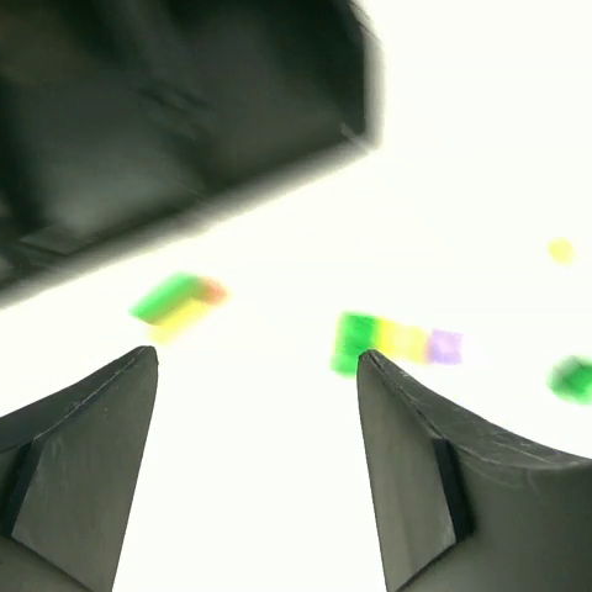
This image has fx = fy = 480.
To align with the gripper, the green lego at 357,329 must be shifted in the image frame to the left.
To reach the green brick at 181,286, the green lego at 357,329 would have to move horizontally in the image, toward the left.
